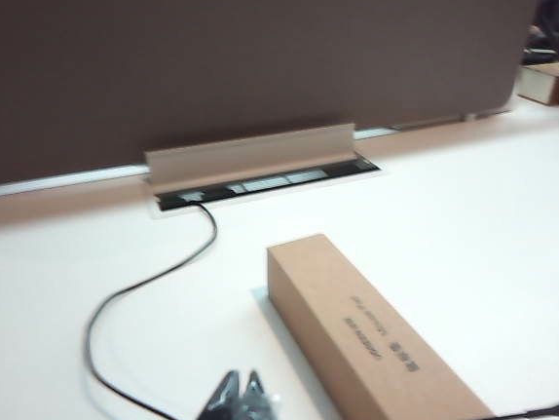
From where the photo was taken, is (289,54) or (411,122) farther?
(411,122)

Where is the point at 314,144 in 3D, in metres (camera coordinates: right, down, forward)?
(0.063, -0.118, 0.799)

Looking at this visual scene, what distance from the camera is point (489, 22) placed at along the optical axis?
839mm

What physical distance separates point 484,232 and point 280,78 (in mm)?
400

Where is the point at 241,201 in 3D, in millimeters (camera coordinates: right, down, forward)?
(-59, -13, 675)

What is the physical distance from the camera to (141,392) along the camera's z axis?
38.2cm

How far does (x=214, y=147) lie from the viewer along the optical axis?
0.733 meters

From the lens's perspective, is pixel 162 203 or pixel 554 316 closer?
pixel 554 316

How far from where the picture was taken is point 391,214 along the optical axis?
63.7cm

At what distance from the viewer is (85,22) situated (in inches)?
23.58

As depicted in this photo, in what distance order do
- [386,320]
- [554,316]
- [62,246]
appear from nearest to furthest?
1. [386,320]
2. [554,316]
3. [62,246]

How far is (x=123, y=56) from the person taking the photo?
0.638 m

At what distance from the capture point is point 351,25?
29.09 inches

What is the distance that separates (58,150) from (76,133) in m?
0.039

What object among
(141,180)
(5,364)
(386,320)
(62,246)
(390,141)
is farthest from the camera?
(390,141)

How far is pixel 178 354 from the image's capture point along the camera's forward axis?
41.8 centimetres

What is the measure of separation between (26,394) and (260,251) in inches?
11.07

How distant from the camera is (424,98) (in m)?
0.884

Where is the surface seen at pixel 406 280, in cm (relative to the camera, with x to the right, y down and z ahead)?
(14.7, 8.1, 51.1)

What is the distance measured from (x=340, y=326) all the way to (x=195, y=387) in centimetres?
13.9

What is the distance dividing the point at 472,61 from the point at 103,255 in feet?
2.522

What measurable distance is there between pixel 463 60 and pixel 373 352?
72.6 centimetres

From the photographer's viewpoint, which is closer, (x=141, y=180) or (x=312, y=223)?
(x=312, y=223)
